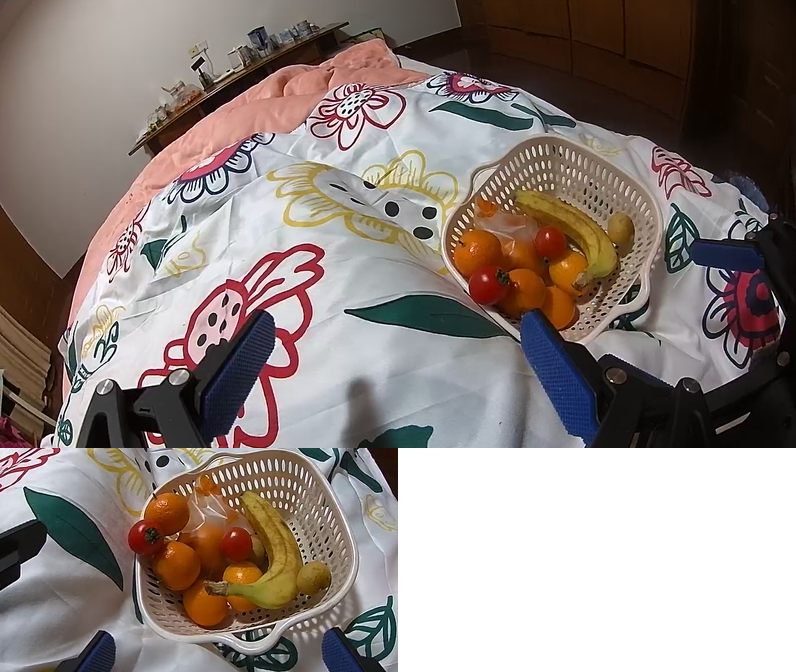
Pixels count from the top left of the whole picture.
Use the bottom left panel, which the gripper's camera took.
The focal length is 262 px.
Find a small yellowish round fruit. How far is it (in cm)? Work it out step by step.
Location: (313, 577)
Edge pixels: (306, 563), (319, 592)
Apparent size = sqrt((319 - 306)^2 + (592 - 563)^2) = 32 px
Actual size: about 2.4 cm
Depth = focal length * actual size / apparent size = 262 * 2.4 / 32 = 19.6 cm
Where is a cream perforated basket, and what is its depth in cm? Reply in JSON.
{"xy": [341, 549], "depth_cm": 18.0}
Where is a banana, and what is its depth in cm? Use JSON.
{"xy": [273, 549], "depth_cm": 22.7}
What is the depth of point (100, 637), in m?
0.100
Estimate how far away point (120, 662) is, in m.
0.123
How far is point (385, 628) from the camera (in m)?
0.157
